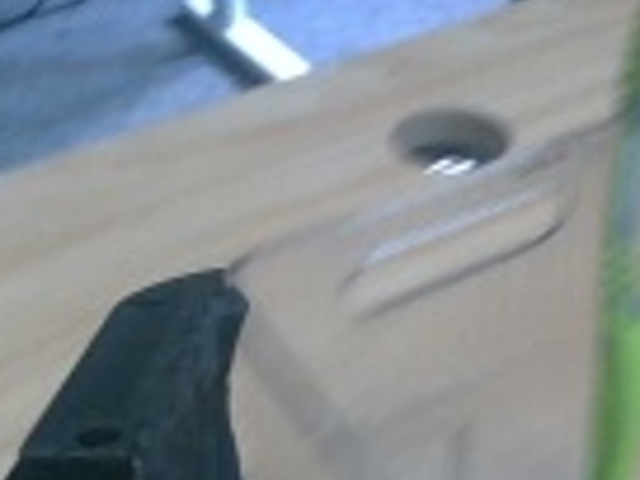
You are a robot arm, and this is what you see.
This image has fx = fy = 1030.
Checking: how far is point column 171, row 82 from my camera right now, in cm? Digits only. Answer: 175.5
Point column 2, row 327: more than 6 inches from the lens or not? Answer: Yes.
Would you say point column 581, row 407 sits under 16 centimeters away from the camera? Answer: No.
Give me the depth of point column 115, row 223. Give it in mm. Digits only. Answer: 390
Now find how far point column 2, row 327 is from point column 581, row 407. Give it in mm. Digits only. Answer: 193
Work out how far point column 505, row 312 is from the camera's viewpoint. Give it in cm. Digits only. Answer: 22.2
